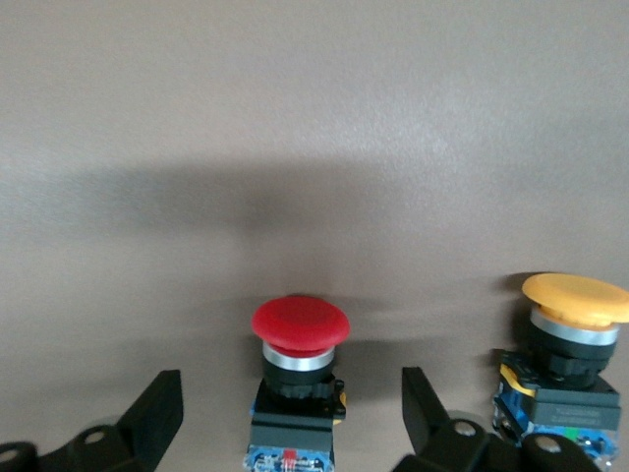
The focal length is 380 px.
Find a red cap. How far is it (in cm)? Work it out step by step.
Position in the image: (302, 326)
Opposite edges: (253, 326), (349, 326)
Size in the image = 349 - 253 = 96 px
Physical size ≈ 3.8 cm
Depth = focal length * physical size / size in the image = 380 * 3.8 / 96 = 15.0 cm
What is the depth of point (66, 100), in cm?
15.6
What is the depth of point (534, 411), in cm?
14.6
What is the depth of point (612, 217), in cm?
16.0
